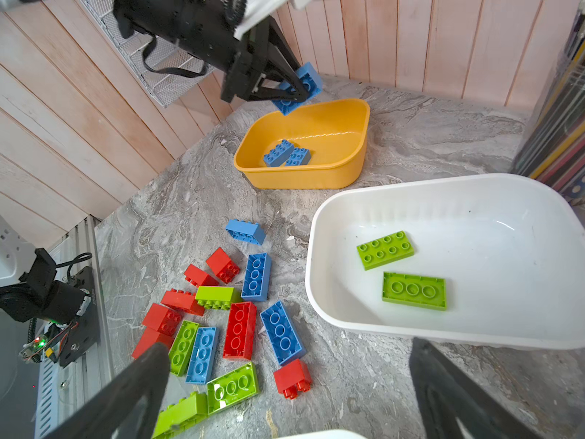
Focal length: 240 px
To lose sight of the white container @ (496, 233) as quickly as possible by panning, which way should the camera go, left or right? Left
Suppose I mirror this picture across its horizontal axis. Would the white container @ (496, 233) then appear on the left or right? Right
